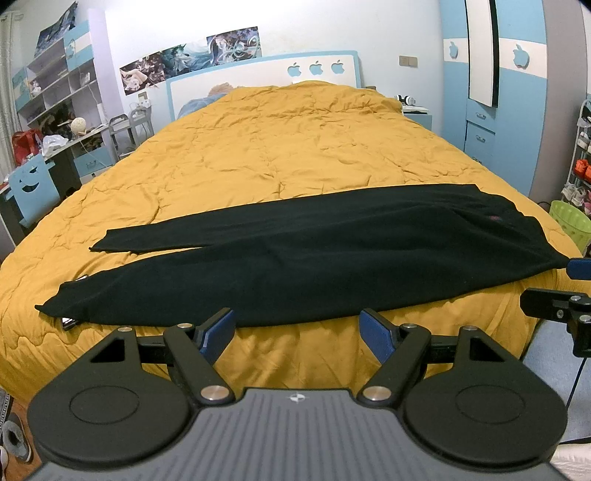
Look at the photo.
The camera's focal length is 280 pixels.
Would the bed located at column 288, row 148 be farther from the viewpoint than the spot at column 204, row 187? yes
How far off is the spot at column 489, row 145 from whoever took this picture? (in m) 1.434 m
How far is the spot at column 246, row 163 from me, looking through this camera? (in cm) 80.3 cm
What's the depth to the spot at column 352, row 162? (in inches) 28.4 in
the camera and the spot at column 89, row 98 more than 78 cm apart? yes
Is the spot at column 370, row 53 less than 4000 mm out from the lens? yes
